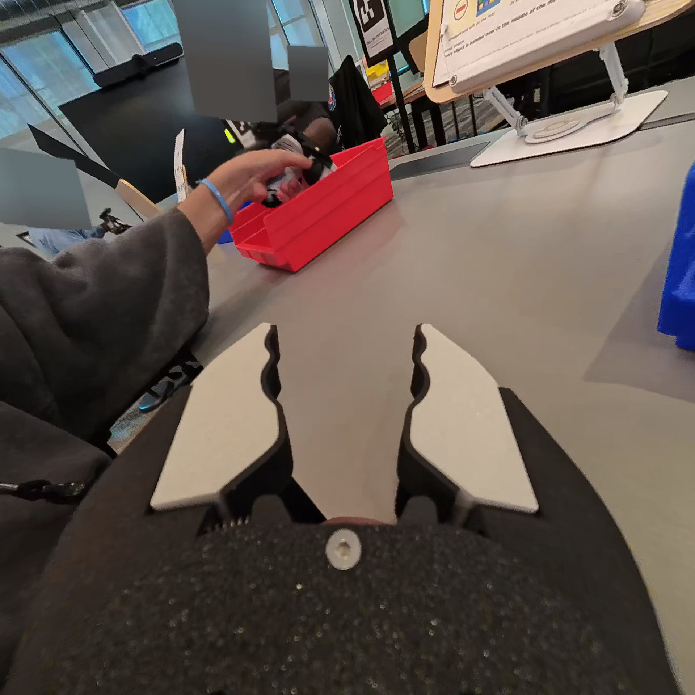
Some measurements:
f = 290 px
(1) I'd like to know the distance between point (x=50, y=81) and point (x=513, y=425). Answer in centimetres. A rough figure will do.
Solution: Around 576 cm
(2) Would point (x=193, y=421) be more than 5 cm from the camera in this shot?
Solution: Yes
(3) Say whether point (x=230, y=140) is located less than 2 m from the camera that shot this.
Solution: No
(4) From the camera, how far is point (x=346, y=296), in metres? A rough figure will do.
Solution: Around 0.38 m
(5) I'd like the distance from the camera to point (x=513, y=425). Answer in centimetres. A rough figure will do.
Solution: Around 8 cm
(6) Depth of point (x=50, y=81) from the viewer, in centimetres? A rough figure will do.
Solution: Around 340 cm
